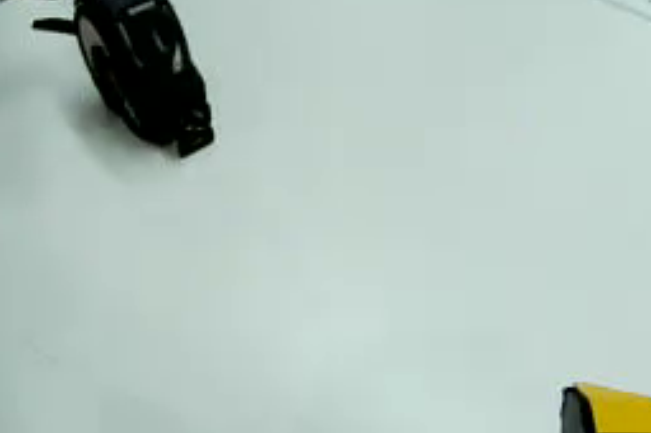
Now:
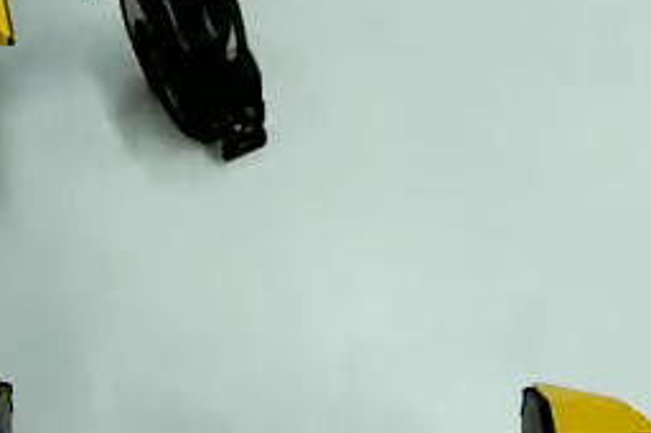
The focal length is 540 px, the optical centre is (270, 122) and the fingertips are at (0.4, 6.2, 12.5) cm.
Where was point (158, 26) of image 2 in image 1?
[114, 49]
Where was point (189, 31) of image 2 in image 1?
[142, 50]
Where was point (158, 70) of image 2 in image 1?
[116, 87]
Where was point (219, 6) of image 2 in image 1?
[166, 26]
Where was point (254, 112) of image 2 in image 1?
[202, 114]
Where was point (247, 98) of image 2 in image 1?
[195, 102]
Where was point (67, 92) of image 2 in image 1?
[30, 117]
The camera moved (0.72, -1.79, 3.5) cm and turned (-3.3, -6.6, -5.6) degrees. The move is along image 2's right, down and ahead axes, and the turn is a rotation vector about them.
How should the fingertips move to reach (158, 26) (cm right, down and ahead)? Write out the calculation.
Same point in image 1: (114, 49)
Lens distortion: too large to triangulate
Estimated depth ≈ 25.6 cm
Right of the camera = (x − centre x) × depth / focal length = (158 − 270) × 25.6 / 540 = -5.3 cm
Down from the camera = (y − centre y) × depth / focal length = (26 − 122) × 25.6 / 540 = -4.6 cm
From the fingertips = (right, down, depth) − fingertips = (-5.3, -4.6, 25.6) − (0.4, 6.2, 12.5) = (-5.7, -10.8, 13.1) cm
Is that point where the fingertips would close? no
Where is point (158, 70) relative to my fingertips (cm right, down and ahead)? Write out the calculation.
Same point in image 1: (116, 87)
Lens distortion: too large to triangulate
Estimated depth ≈ 27.3 cm
Right of the camera = (x − centre x) × depth / focal length = (158 − 270) × 27.3 / 540 = -5.7 cm
Down from the camera = (y − centre y) × depth / focal length = (70 − 122) × 27.3 / 540 = -2.6 cm
From the fingertips = (right, down, depth) − fingertips = (-5.7, -2.6, 27.3) − (0.4, 6.2, 12.5) = (-6.1, -8.8, 14.8) cm
Is that point where the fingertips would close? no
